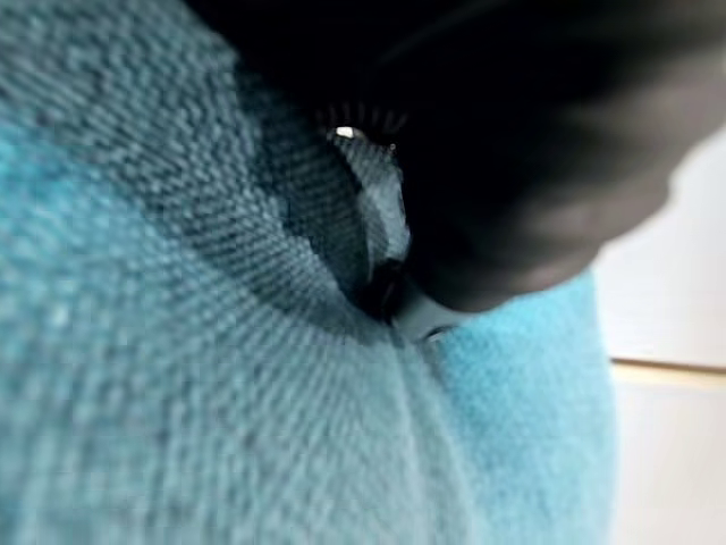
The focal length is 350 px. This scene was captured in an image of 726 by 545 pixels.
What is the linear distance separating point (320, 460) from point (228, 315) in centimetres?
3.3

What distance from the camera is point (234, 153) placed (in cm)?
7.5

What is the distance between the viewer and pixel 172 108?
0.218 feet

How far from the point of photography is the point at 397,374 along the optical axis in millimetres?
97

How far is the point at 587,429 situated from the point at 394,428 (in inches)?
3.16

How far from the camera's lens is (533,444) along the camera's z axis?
0.11m

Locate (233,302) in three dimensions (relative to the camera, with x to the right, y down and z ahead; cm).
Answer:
(-2.6, 0.2, 6.8)

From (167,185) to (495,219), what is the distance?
2.34 inches

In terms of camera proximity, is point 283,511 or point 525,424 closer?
point 283,511

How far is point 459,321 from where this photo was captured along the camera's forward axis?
0.09 metres

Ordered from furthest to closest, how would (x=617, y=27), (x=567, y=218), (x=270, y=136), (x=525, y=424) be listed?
1. (x=525, y=424)
2. (x=270, y=136)
3. (x=567, y=218)
4. (x=617, y=27)

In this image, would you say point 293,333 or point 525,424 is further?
point 525,424

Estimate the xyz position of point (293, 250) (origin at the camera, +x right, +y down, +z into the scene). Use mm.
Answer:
(-18, -10, 82)

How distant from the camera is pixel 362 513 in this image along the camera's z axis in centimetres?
7.3

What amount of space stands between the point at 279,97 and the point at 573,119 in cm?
6.2

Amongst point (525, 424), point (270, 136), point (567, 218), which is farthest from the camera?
point (525, 424)

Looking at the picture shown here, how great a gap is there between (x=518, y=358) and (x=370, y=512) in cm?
6.6

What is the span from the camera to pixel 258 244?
77mm

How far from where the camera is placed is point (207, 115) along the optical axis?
0.233ft

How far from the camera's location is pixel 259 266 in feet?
0.25

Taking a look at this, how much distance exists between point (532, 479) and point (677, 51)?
11.2 centimetres

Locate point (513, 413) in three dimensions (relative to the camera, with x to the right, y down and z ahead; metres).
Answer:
(0.044, 0.037, 0.110)
